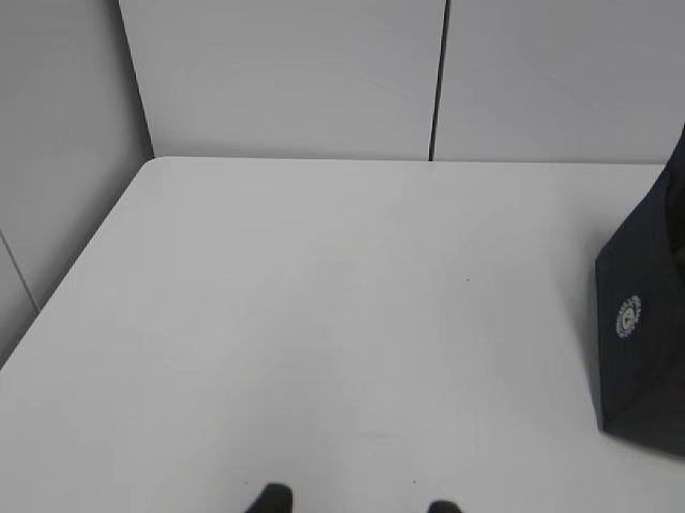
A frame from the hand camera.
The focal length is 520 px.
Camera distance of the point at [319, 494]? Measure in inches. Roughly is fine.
Close to 16 in.
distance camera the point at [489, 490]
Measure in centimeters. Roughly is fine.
That's 40 cm.
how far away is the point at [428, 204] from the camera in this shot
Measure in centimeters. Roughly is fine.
About 69 cm from the camera.
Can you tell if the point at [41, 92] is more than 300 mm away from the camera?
Yes.
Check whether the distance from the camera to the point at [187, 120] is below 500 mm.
No.
